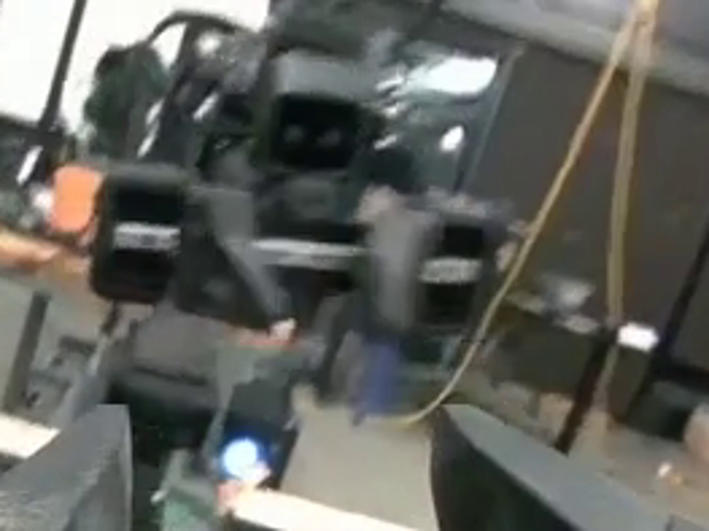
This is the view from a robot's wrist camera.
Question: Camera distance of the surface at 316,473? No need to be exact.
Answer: The surface at 316,473 has a depth from the camera of 3.5 meters.

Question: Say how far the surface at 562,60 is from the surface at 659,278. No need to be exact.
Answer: Measured point to point, the surface at 562,60 and the surface at 659,278 are 1.2 meters apart.

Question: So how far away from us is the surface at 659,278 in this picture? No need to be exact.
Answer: The z-distance from the camera to the surface at 659,278 is 4.7 meters.

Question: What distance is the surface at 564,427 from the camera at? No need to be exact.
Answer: Along the camera's viewing axis, the surface at 564,427 is 4.8 meters out.

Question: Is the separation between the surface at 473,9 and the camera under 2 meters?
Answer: No

